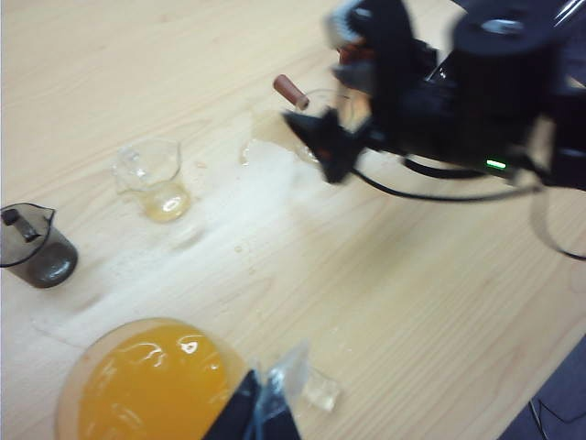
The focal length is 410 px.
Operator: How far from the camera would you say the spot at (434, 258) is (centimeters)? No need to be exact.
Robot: Around 40 centimeters.
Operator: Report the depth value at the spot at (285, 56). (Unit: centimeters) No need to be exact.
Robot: 54 centimeters from the camera.
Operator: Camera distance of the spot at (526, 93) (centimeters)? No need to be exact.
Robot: Looks like 25 centimeters.
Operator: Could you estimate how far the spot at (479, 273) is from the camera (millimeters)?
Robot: It's roughly 396 millimeters from the lens.
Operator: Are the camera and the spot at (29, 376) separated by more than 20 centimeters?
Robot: Yes
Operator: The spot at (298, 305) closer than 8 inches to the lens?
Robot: No
